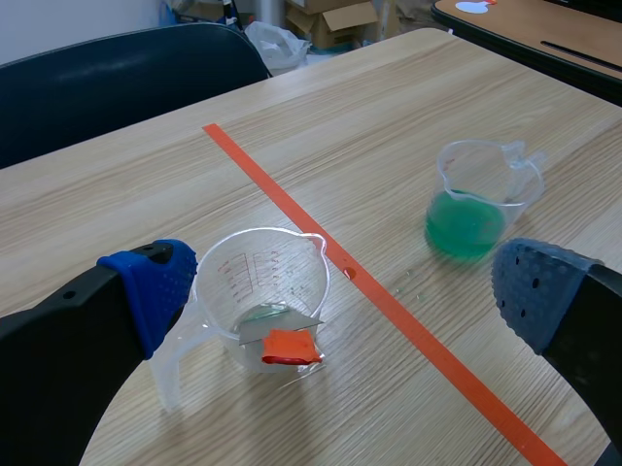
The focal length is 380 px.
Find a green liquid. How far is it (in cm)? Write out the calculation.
Position in the image: (463, 227)
Edge pixels: (427, 216), (498, 238)
Span in the image = sqrt((498 - 427)**2 + (238 - 216)**2) = 74 px
True span ~ 6.9 cm
Depth = focal length * true span / span in the image = 380 * 6.9 / 74 = 35.4 cm
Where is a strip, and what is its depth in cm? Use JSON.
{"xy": [471, 387], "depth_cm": 30.0}
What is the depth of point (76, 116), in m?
0.507
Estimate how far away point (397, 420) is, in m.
0.283
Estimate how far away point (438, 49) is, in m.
0.704
